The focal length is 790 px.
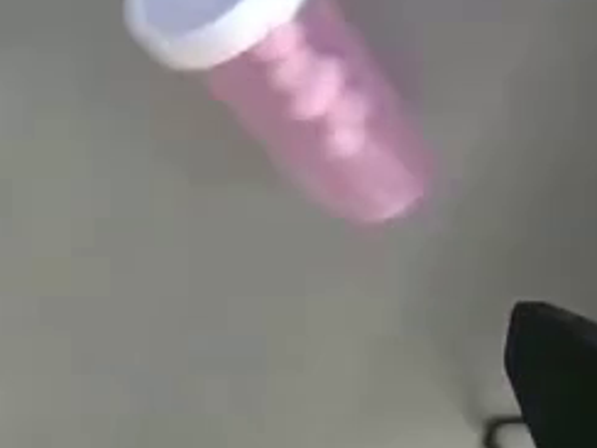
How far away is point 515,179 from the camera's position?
0.179m

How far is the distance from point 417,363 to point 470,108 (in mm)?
90

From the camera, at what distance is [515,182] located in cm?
18.0

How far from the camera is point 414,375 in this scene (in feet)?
0.769

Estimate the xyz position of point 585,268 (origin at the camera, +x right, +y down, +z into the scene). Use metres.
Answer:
(0.067, 0.010, 0.205)

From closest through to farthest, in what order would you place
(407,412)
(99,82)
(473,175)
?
(99,82)
(473,175)
(407,412)

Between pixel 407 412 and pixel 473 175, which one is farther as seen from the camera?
pixel 407 412

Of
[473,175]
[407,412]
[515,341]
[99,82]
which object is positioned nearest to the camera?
[515,341]

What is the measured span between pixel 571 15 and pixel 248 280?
0.296 ft

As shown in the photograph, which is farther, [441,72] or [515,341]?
[441,72]

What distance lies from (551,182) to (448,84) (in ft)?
0.128

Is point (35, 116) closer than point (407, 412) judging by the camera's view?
Yes

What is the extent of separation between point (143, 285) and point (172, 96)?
5.8 cm

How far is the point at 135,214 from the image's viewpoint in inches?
6.77

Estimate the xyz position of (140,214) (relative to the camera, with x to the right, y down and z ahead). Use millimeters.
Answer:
(-35, -2, 172)

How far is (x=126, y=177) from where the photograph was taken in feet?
0.536

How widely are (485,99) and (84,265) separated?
95 millimetres

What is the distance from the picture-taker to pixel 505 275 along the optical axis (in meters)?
0.203

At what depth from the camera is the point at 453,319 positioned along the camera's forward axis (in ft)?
0.707

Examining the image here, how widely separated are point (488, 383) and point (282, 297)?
0.246 feet

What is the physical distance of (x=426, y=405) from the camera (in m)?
0.247

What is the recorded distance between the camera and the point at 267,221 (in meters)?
0.179

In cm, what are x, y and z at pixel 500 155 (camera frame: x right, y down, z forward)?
(4.0, -1.4, 17.3)
